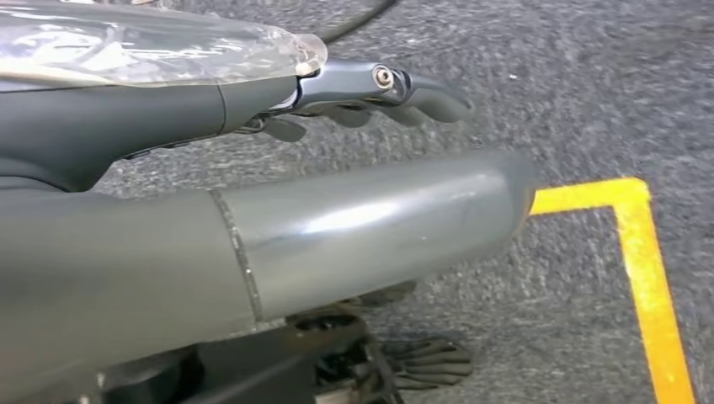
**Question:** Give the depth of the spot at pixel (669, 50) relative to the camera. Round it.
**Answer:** 14 inches

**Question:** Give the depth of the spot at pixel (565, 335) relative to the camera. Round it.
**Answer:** 14 inches

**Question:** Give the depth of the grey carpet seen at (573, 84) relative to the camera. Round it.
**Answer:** 14 inches

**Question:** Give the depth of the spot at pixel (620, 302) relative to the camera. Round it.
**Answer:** 14 inches

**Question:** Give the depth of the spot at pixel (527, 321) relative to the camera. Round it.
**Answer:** 15 inches

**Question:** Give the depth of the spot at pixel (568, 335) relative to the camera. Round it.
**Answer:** 14 inches

